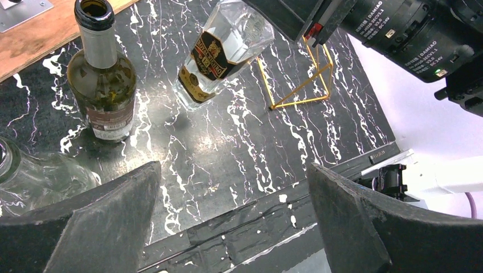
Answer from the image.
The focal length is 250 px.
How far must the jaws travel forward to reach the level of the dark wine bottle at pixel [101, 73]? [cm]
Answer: 13.6 centimetres
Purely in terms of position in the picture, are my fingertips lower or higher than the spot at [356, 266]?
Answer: Higher
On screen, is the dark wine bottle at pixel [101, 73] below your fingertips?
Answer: No
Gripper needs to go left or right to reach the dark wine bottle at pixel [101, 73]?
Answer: Left
